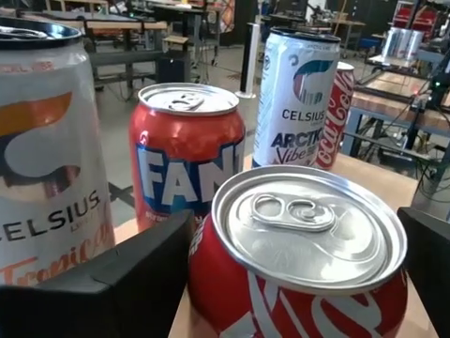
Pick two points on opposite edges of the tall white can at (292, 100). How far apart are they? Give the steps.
Real size ≈ 5.4 cm
Endpoints: (260, 96), (327, 105)
Apparent size = √((327 − 260)² + (105 − 96)²) = 68 px
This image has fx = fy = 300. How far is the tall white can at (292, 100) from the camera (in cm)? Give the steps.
Distance = focal length × real size ÷ apparent size = 300 × 5.4 ÷ 68 = 23.8 cm
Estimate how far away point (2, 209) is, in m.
0.09
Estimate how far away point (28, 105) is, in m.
0.09
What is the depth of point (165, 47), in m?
3.56
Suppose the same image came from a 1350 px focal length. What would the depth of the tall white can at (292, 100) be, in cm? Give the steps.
Distance = focal length × real size ÷ apparent size = 1350 × 5.4 ÷ 68 = 107.2 cm
